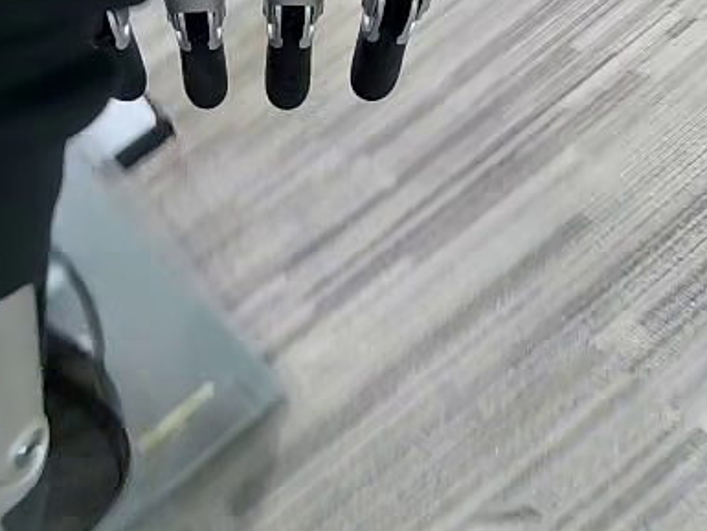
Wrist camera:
How far into the scene is the point at (434, 313), counting from the camera?
[a] 38.3 centimeters
[b] 21.4 centimeters
[c] 123.4 centimeters
[d] 68.8 centimeters
-> [d] 68.8 centimeters
does the point at (384, 250) exceed 96 centimeters in distance from the camera
[a] No
[b] Yes
-> [a] No
How far from the camera would you say the point at (610, 342) is?
[a] 107.5 centimeters
[b] 63.9 centimeters
-> [b] 63.9 centimeters
Depth to the point at (32, 337), please.
[a] 34.8 centimeters
[b] 16.0 centimeters
[c] 7.3 centimeters
-> [c] 7.3 centimeters
Can you estimate how far the point at (276, 327) is from the point at (412, 263)?
[a] 34.4 centimeters
[b] 18.2 centimeters
[c] 122.5 centimeters
[d] 64.9 centimeters
-> [b] 18.2 centimeters
Is distance camera to the point at (665, 22) smaller than 42 centimeters?
[a] Yes
[b] No
-> [b] No
Estimate the camera's range to the point at (412, 263).
[a] 23.2 centimeters
[b] 72.8 centimeters
[c] 41.1 centimeters
-> [b] 72.8 centimeters
